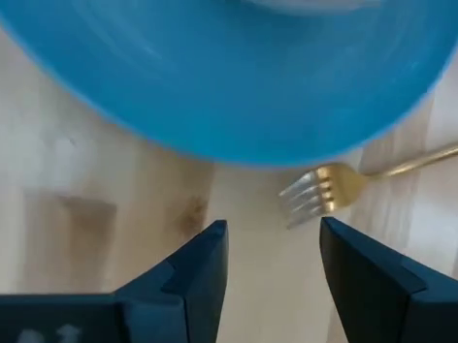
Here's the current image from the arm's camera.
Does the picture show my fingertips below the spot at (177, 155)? yes
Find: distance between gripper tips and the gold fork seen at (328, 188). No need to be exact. 8 cm
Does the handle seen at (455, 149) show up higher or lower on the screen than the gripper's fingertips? higher
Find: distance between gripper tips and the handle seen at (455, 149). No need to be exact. 17 cm
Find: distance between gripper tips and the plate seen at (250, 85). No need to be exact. 9 cm
